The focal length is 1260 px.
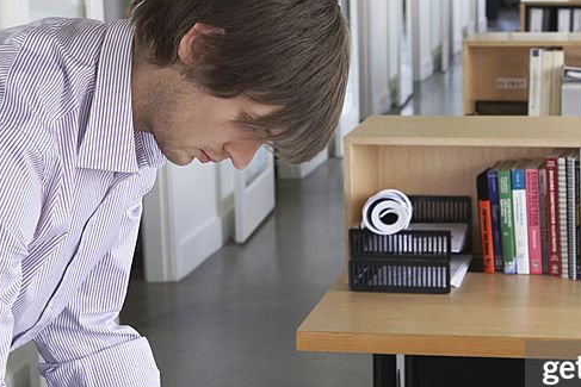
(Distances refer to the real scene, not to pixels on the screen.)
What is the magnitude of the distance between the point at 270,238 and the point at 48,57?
5381mm

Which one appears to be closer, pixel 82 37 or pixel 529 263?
pixel 82 37

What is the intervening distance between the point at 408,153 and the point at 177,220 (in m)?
2.85

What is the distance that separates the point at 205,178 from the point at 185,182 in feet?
1.17

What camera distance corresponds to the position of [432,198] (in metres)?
3.14

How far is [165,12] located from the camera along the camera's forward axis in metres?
1.35

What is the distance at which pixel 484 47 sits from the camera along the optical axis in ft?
18.1

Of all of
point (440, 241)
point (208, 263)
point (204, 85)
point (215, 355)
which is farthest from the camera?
point (208, 263)

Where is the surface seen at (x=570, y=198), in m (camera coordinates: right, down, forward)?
(0.66, 0.01, 2.94)

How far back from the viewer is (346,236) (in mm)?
2975

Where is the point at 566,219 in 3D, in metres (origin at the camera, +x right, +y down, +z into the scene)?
(0.65, 0.06, 2.96)

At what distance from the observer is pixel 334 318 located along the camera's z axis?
2708 mm

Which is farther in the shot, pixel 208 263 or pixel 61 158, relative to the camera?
pixel 208 263

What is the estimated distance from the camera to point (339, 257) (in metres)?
6.29

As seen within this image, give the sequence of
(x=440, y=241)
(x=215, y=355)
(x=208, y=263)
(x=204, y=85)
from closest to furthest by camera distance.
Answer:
(x=204, y=85) → (x=440, y=241) → (x=215, y=355) → (x=208, y=263)

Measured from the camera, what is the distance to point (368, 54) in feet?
31.8

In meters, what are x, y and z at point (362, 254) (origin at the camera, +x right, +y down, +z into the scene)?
(0.17, 0.14, 2.92)

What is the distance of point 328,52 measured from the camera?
52.9 inches

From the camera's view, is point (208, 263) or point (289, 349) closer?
point (289, 349)

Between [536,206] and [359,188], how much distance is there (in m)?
0.43

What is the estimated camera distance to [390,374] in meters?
2.75

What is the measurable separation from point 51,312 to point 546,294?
1.51 metres

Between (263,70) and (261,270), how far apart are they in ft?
15.8
